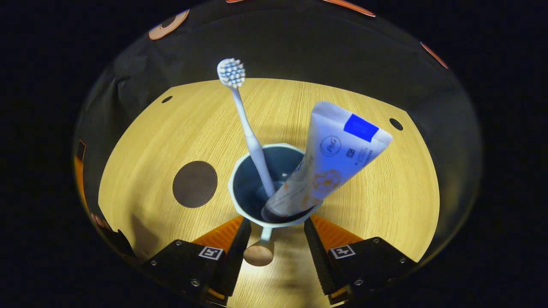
Q: How much more depth does the spot at pixel (177, 98) have than the spot at pixel (204, 222) (cm)? A rough figure will do. Answer in a sentence.
A: Relative to the camera, the spot at pixel (177, 98) is deeper than the spot at pixel (204, 222) by 21 centimetres.
Q: For the log: distance between the spot at pixel (355, 67) and the spot at pixel (218, 143) (cm)? A rough figure will do. Answer in a sentence.
A: The vector from the spot at pixel (355, 67) to the spot at pixel (218, 143) has a length of 44 centimetres.
Q: What's the length of the vector from the spot at pixel (204, 222) to the spot at pixel (259, 156) (cm)? A rough figure will do. Answer in a sentence.
A: Going straight from the spot at pixel (204, 222) to the spot at pixel (259, 156) covers 15 centimetres.
Q: farther from camera: the spot at pixel (259, 156) than the spot at pixel (352, 211)? Return a boolean.
A: False
